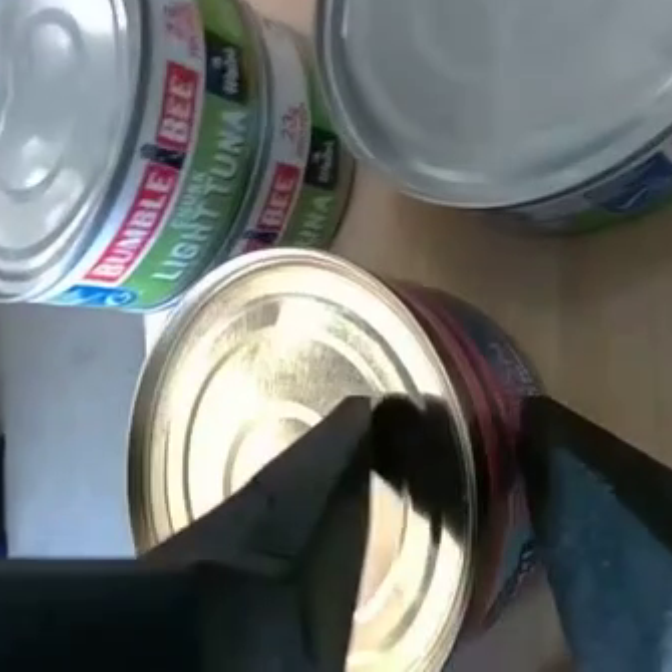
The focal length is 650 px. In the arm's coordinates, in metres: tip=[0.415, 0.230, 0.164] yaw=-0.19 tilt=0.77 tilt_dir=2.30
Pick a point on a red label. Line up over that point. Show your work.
Red label: at (486, 364)
Where the gripper would land: (455, 430)
Offset right in the picture ≈ 0.005 m
Offset up in the picture ≈ 0.011 m
Picture right, in the arm's axes = (cos(yaw), sin(yaw)) = (cos(-0.19), sin(-0.19)) = (0.982, -0.189)
Picture up, in the arm's axes = (-sin(yaw), cos(yaw)) = (0.189, 0.982)
Move = offset right × picture right + offset up × picture up = 0.005 × (0.982, -0.189) + 0.011 × (0.189, 0.982) = (0.007, 0.010) m
New position = tip + move = (0.415, 0.230) + (0.007, 0.010) = (0.422, 0.240) m
Length of the move = √(0.007² + 0.010²) = 0.012 m
Lined up before moving (within 0.02 m)? 0.012 < 0.02, so yes
